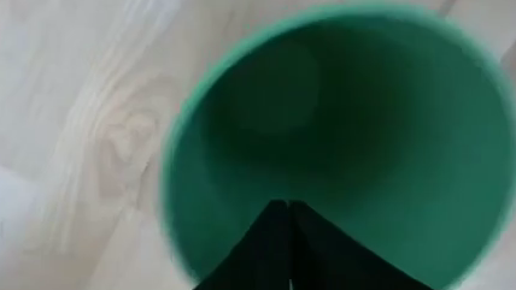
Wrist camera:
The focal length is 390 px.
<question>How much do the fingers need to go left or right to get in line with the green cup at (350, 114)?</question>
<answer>3.4 centimetres right</answer>
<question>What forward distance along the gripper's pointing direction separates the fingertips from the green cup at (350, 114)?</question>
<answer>7.7 centimetres</answer>
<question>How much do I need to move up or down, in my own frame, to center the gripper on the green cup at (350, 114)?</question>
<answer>1.1 centimetres up</answer>
